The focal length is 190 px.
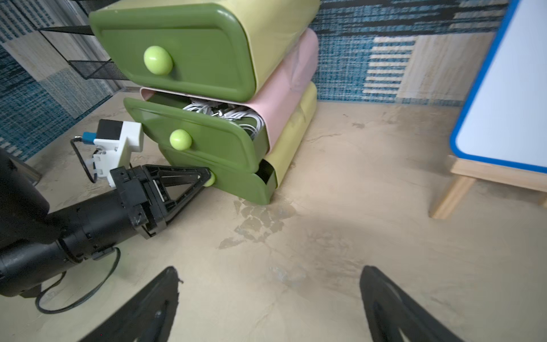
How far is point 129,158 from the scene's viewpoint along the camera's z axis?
25.7cm

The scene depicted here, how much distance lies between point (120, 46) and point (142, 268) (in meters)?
0.258

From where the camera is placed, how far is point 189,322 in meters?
0.218

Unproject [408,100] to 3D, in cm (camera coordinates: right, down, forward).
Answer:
(30.1, -14.1, 41.8)

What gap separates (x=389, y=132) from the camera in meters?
0.350

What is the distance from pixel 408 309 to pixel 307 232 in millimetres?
198

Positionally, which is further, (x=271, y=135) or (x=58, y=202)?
(x=58, y=202)

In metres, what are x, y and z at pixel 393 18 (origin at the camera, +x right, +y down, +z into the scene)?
(0.216, -0.248, 0.337)

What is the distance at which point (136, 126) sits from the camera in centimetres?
25.6

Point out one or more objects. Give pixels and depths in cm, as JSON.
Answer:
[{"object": "bottom drawer", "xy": [245, 186], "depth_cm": 27.0}, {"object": "top drawer", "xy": [183, 50], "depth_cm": 17.8}]

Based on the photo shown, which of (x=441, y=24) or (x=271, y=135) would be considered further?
(x=441, y=24)

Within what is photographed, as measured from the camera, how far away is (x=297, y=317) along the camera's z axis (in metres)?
0.207

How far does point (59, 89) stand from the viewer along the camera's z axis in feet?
1.808

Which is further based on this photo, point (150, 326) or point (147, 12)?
point (147, 12)

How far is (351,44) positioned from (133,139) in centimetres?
41.5

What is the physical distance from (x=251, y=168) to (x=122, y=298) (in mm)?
228

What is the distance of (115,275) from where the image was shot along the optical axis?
26.3cm

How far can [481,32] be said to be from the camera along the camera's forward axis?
12.43 inches
